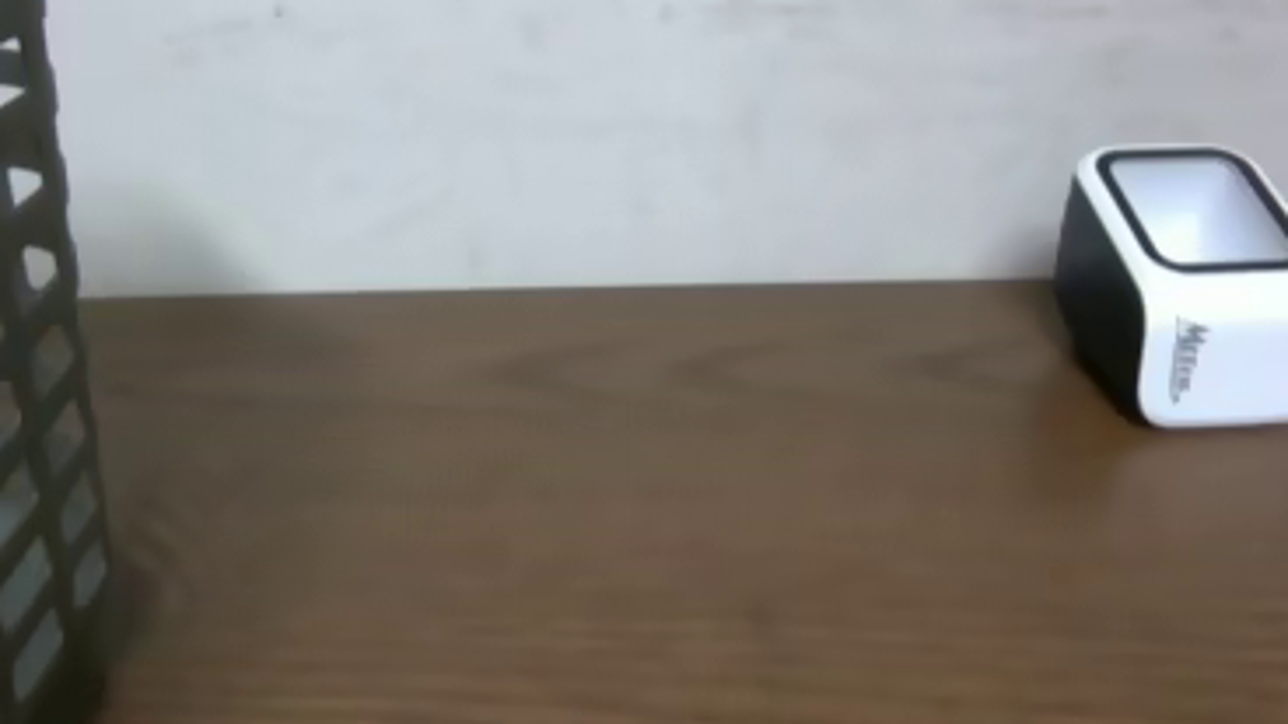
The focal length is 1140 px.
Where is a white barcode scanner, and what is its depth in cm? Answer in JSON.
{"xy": [1198, 288], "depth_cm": 45.7}
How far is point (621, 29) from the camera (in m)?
0.562
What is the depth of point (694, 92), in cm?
57.8
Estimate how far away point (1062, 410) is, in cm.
50.4
